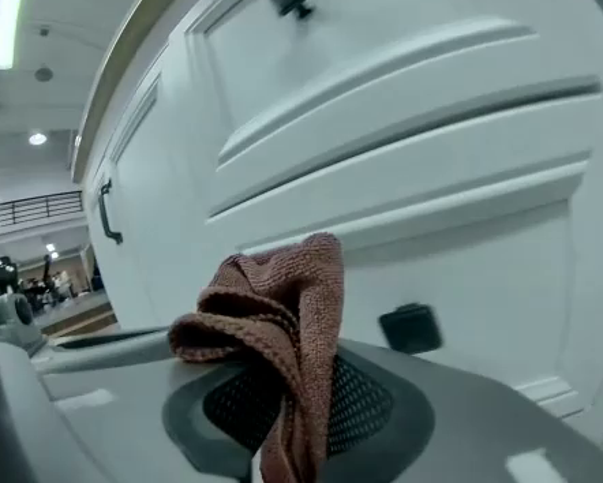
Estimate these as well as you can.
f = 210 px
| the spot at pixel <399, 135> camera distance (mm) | 89 |
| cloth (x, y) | <276, 332> |
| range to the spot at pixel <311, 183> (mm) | 115 |
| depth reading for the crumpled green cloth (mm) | no crumpled green cloth in view |
